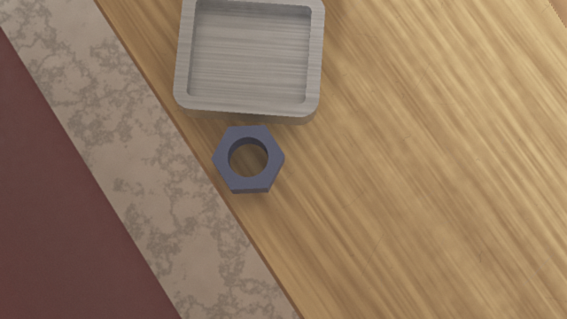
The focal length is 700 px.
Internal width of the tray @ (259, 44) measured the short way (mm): 53
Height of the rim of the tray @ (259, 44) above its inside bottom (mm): 11
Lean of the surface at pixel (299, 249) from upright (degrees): 90
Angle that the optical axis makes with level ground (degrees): 79
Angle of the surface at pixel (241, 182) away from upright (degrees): 90
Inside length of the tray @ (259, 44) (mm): 61
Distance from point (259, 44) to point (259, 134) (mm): 52
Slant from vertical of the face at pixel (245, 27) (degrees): 90
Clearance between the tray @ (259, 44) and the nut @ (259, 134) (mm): 5
